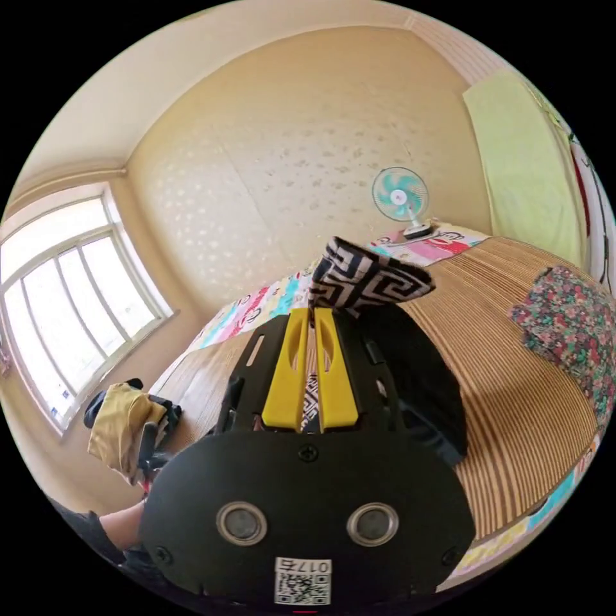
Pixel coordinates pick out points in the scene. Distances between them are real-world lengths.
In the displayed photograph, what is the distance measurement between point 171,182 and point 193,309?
1562mm

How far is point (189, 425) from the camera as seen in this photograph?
55.2 cm

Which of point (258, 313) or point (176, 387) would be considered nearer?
point (176, 387)

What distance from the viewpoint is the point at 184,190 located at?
1.337 m

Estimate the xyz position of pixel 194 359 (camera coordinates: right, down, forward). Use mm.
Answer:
(-822, 321, 1125)

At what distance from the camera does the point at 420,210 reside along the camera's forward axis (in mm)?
1006

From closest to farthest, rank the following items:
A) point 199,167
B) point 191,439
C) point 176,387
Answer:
point 191,439, point 176,387, point 199,167

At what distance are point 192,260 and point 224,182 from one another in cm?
93.5

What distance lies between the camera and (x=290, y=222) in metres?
1.417

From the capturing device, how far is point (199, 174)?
124.3cm

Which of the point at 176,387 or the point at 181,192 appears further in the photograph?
the point at 181,192

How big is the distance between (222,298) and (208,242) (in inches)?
25.68

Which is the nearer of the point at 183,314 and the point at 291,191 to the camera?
the point at 291,191

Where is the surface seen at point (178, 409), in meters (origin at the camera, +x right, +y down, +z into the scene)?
(-0.600, 0.440, 0.638)

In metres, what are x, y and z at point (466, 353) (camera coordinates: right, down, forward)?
(0.379, 0.093, 0.327)

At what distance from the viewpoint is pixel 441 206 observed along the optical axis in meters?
1.106

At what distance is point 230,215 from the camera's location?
1442 millimetres

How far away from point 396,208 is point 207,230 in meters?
1.717

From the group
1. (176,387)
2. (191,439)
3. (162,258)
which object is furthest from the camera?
(162,258)

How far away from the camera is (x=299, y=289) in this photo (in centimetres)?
127.6

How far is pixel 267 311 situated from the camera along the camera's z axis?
3.907 ft

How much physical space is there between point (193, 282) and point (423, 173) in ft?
8.558

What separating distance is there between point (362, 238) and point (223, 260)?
1374mm
